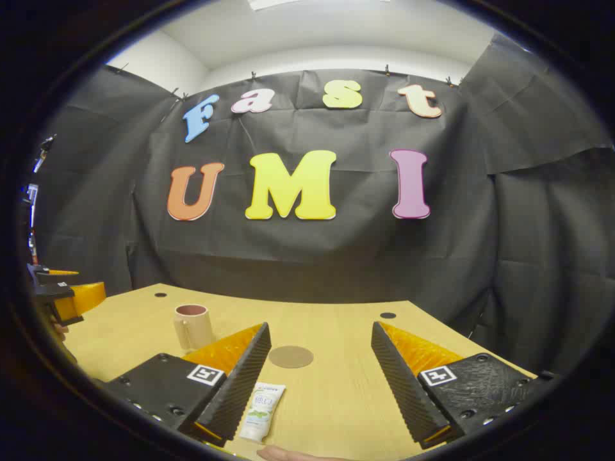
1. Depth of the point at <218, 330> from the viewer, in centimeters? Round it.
44 centimeters, roughly.
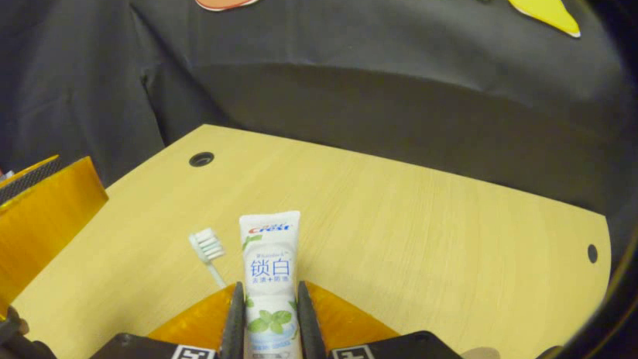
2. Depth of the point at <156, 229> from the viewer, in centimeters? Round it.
31 centimeters, roughly.
